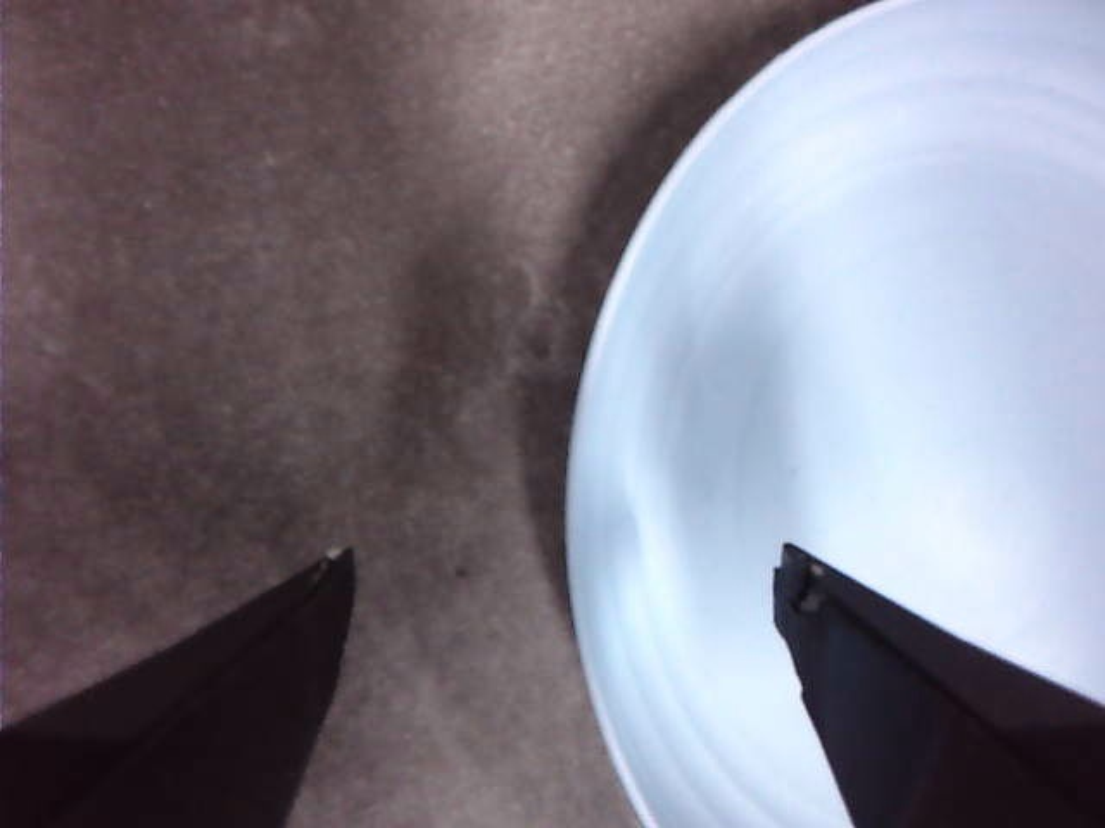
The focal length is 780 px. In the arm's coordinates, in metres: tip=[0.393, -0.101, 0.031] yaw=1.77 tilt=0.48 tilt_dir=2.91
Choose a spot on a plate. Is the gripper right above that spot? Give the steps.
Plate: at (846, 354)
Spot straight below the gripper: (544, 561)
Error right in the picture ≈ 0.063 m
Error up in the picture ≈ 0.041 m
Picture right, in the arm's axes = (cos(yaw), sin(yaw)) = (cos(1.77), sin(1.77)) = (-0.198, 0.980)
Picture up, in the arm's axes = (-sin(yaw), cos(yaw)) = (-0.980, -0.198)
Move = error right × picture right + error up × picture up = 0.063 × (-0.198, 0.980) + 0.041 × (-0.980, -0.198) = (-0.053, 0.054) m
Goal = tip + move = (0.393, -0.101) + (-0.053, 0.054) = (0.340, -0.047) m
Length of the move = √((-0.053)² + 0.054²) = 0.076 m
Lined up (within 0.02 m)? 0.076 ≥ 0.02, so no
